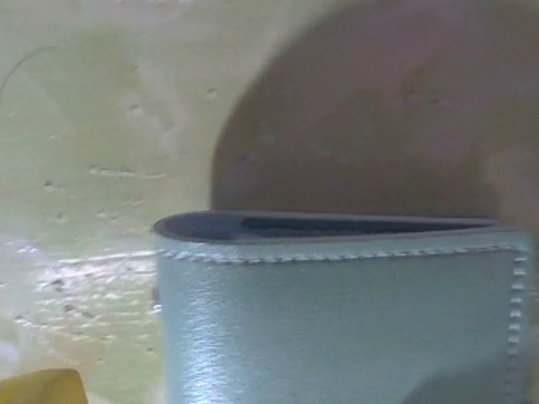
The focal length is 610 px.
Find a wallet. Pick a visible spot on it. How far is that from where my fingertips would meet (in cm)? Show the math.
Where the fingertips would meet: pixel (365, 393), depth: about 9.3 cm
Wallet: pixel (347, 350), depth: about 11.6 cm
Ahead = object depth - fingertip depth = 11.6 - 9.3 = 2.3 cm
Right of the fingertips: about -0.3 cm
Down from the fingertips: about 0.1 cm
Straight-line distance = sqrt(ahead^2 + right^2 + down^2) = sqrt(2.3^2 + (-0.3)^2 + 0.1^2) = 2.3 cm
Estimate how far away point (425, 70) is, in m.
0.125
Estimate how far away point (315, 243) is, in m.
0.112
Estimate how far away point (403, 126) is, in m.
0.128
